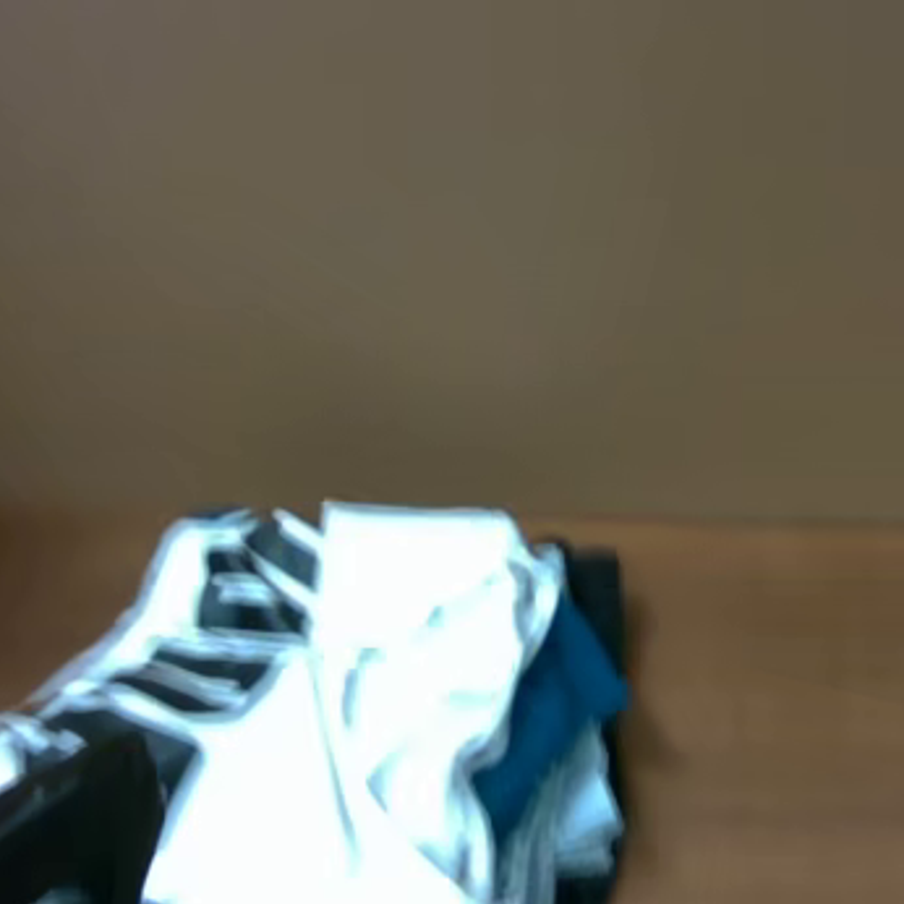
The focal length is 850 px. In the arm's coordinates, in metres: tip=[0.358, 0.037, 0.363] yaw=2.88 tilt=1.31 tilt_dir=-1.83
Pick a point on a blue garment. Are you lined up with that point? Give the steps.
Blue garment: pixel (570, 688)
Spot straight below the gripper: below the picture
Gap right in the picture ≈ -0.003 m
Gap up in the picture ≈ 0.219 m
Picture right, in the arm's axes = (cos(yaw), sin(yaw)) = (cos(2.88), sin(2.88)) = (-0.966, 0.259)
Picture up, in the arm's axes = (-sin(yaw), cos(yaw)) = (-0.259, -0.966)
Move = gap right × picture right + gap up × picture up = -0.003 × (-0.966, 0.259) + 0.219 × (-0.259, -0.966) = (-0.054, -0.212) m
Goal = tip + move = (0.358, 0.037) + (-0.054, -0.212) = (0.304, -0.175) m
Length of the move = √((-0.054)² + (-0.212)²) = 0.219 m
Lined up (within 0.02 m)? 0.219 ≥ 0.02, so no
